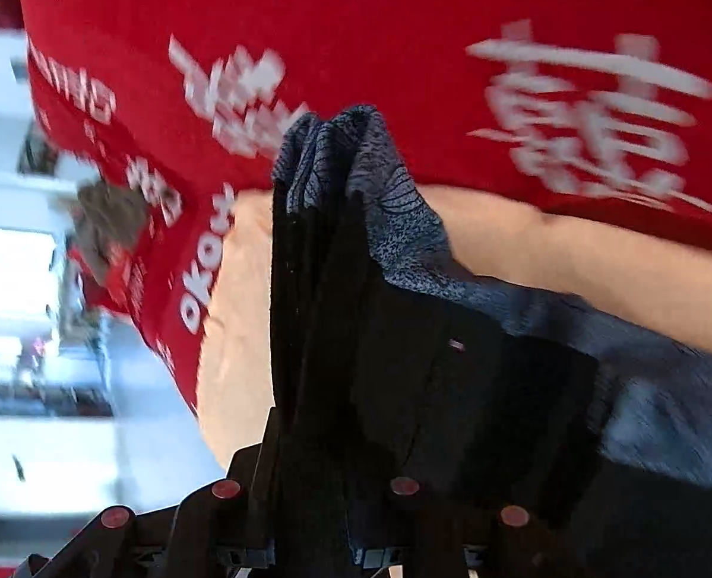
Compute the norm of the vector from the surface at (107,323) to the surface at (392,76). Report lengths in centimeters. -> 399.1
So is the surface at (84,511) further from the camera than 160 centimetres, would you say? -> yes
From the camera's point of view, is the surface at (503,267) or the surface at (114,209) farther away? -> surface at (114,209)
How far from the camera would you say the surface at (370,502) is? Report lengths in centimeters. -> 7.4
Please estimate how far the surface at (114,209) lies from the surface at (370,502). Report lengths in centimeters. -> 132.2
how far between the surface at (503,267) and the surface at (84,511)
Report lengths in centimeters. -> 426.1
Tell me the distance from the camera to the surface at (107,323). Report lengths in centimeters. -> 319.4
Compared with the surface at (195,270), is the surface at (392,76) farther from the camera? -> no
